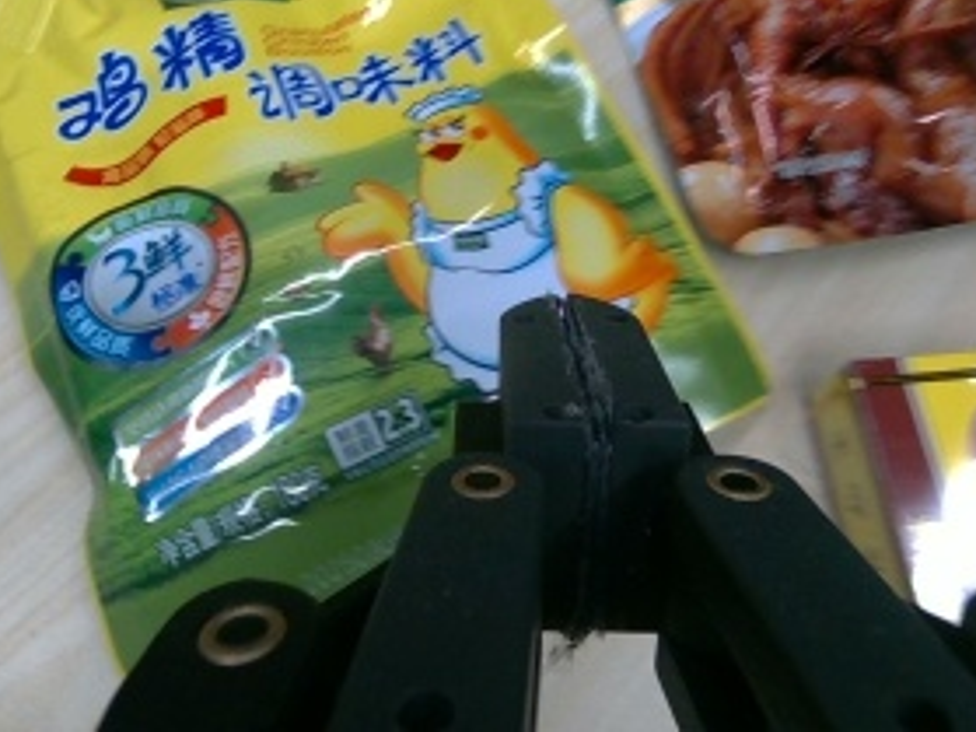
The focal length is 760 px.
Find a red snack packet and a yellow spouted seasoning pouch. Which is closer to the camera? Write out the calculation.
Red snack packet: pixel (911, 85), depth ≈ 19.8 cm
Yellow spouted seasoning pouch: pixel (264, 208), depth ≈ 16.2 cm
Compare the depths: 16.2 < 19.8
Closer to the camera: yellow spouted seasoning pouch
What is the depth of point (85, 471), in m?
0.162
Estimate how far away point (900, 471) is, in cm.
14.3
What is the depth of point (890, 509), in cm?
14.1
